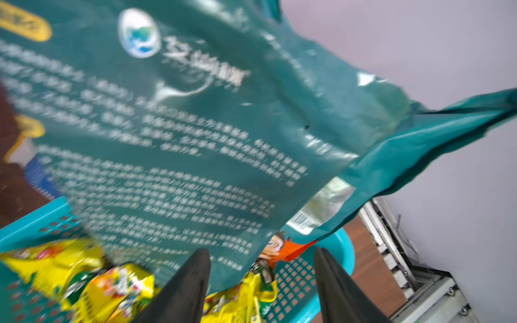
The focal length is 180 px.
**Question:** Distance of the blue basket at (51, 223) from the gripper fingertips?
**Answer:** approximately 27.3 cm

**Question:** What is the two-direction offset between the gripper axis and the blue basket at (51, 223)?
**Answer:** left: 24.6 cm, then down: 7.2 cm

